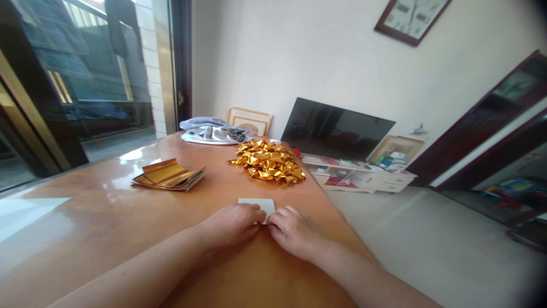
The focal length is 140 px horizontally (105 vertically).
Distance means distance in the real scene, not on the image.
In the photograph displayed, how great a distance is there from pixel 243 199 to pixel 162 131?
1488 millimetres

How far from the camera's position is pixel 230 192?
0.434 m

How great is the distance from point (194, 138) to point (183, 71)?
794mm

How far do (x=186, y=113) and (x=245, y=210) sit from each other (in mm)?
1425

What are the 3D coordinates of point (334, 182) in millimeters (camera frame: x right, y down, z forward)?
(896, 482, 2049)

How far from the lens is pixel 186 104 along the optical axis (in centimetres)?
121.6

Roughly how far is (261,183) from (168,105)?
1.321 m

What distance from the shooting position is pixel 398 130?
2.009 metres

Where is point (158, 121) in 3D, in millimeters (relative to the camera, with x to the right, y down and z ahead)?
(-1128, -464, 1322)

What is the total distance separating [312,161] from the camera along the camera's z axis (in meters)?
1.580

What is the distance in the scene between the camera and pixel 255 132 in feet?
5.283

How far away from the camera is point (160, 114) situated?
1.278 meters

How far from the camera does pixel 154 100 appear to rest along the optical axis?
3.928ft

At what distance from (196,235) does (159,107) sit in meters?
1.581

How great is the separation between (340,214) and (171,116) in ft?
5.205

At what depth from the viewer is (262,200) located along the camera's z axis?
16.41 inches

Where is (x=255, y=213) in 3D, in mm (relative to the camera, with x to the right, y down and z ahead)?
(-39, 151, 280)

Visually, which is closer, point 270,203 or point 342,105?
point 270,203

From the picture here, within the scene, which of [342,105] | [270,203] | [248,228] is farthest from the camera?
[342,105]

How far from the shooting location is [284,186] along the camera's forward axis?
1.802 feet

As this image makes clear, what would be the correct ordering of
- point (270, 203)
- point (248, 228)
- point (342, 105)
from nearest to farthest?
1. point (248, 228)
2. point (270, 203)
3. point (342, 105)

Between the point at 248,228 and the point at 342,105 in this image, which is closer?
the point at 248,228
